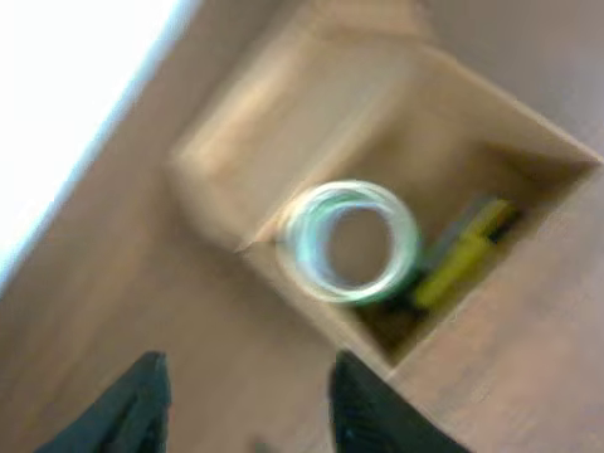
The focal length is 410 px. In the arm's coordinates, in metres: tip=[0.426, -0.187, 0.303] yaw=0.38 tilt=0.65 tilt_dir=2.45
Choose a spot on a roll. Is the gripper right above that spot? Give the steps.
Roll: pixel (351, 242)
Spot straight below the gripper: (369, 296)
Error right in the image ≈ -0.016 m
Error up in the image ≈ 0.052 m
Image right, in the arm's axes = (cos(yaw), sin(yaw)) = (cos(0.38), sin(0.38)) = (0.929, 0.371)
Image up, in the arm's axes = (-sin(yaw), cos(yaw)) = (-0.371, 0.929)
Move = error right * image right + error up * image up = -0.016 * (0.929, 0.371) + 0.052 * (-0.371, 0.929) = (-0.034, 0.042) m
New position = tip + move = (0.426, -0.187) + (-0.034, 0.042) = (0.392, -0.145) m
Distance to move = sqrt((-0.034)^2 + 0.042^2) = 0.054 m
Lined up (within 0.02 m)? 0.054 >= 0.02, so no
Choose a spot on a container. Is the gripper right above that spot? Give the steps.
Container: pixel (507, 132)
Spot straight below the gripper: (369, 296)
Error right in the image ≈ 0.114 m
Error up in the image ≈ 0.133 m
Image right, in the arm's axes = (cos(yaw), sin(yaw)) = (cos(0.38), sin(0.38)) = (0.929, 0.371)
Image up, in the arm's axes = (-sin(yaw), cos(yaw)) = (-0.371, 0.929)
Move = error right * image right + error up * image up = 0.114 * (0.929, 0.371) + 0.133 * (-0.371, 0.929) = (0.057, 0.166) m
New position = tip + move = (0.426, -0.187) + (0.057, 0.166) = (0.483, -0.021) m
Distance to move = sqrt(0.057^2 + 0.166^2) = 0.176 m
Lined up (within 0.02 m)? 0.176 >= 0.02, so no
